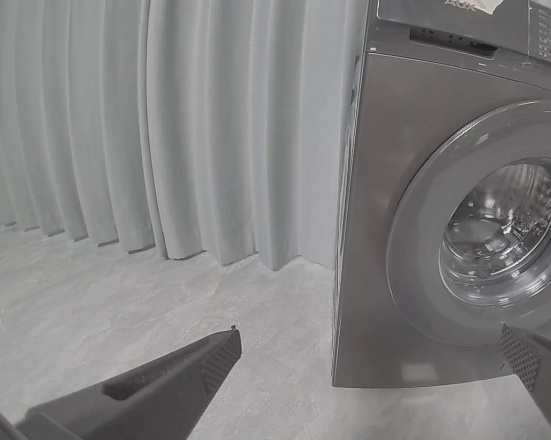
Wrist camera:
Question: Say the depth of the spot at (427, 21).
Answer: 0.241 metres.

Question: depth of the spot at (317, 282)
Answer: 0.997 metres.

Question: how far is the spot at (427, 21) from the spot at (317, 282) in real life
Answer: 0.887 metres.

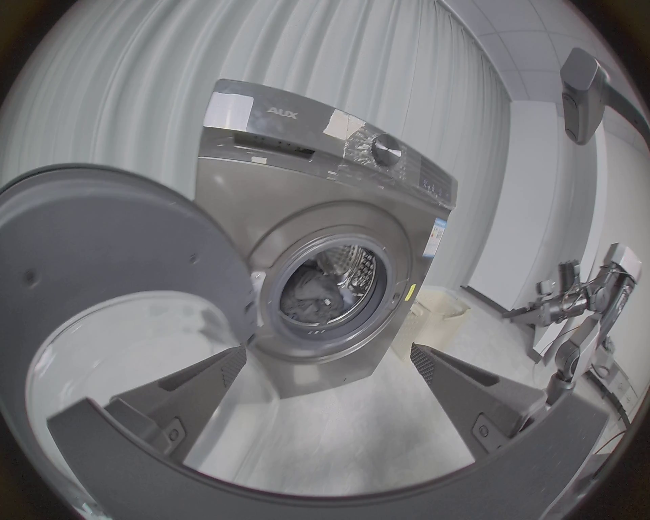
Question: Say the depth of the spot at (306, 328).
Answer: 0.487 metres.

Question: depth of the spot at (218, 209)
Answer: 0.234 metres.

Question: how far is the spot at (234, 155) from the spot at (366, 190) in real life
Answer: 0.226 metres.

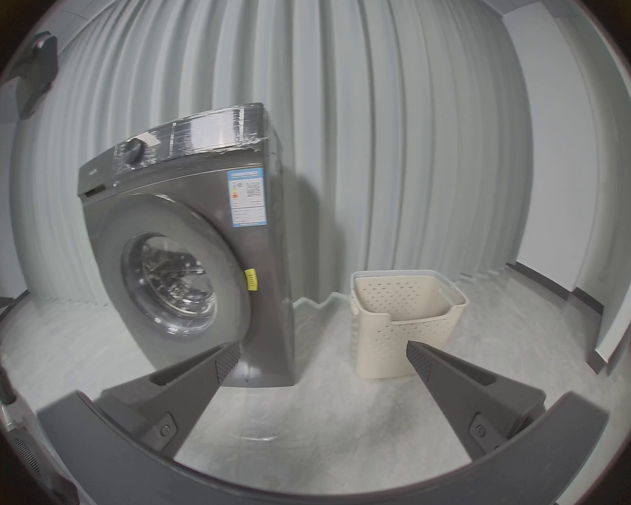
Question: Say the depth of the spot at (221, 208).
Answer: 0.325 metres.

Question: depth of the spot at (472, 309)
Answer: 0.863 metres.

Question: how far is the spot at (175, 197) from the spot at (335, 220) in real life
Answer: 0.758 metres.

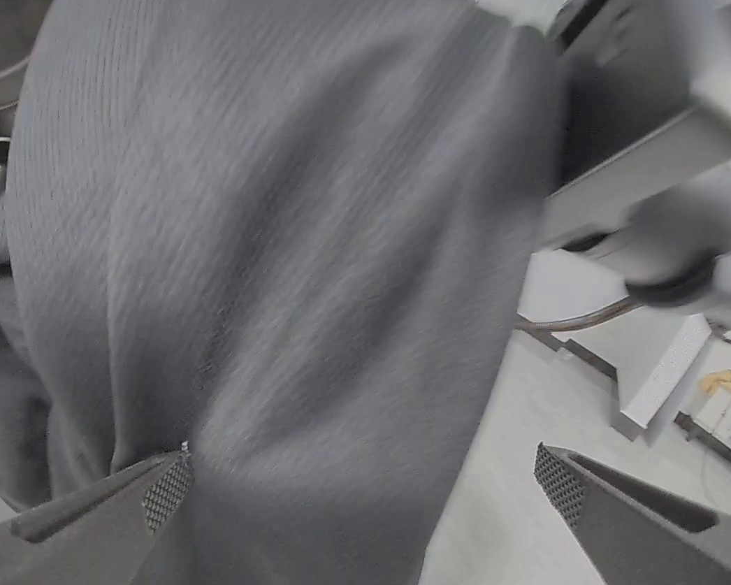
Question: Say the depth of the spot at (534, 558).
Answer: 0.638 metres.

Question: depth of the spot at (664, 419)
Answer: 1.376 metres.

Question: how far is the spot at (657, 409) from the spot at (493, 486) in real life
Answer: 1.166 metres.

